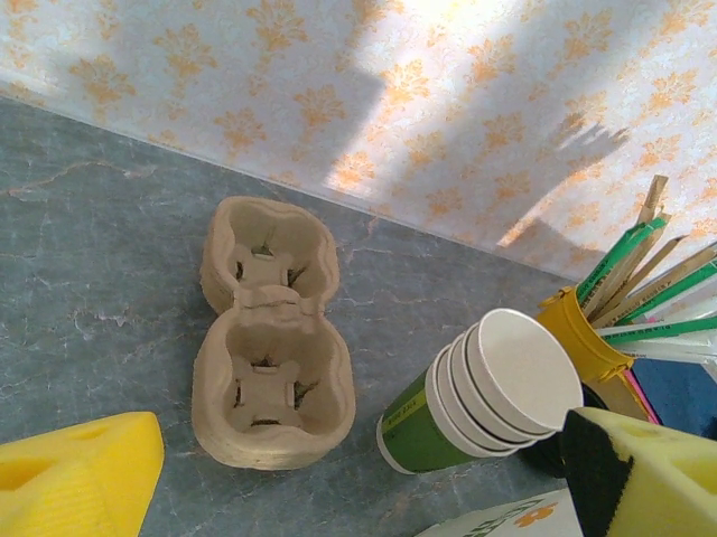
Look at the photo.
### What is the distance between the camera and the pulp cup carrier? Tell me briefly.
I'd say 32.5cm.

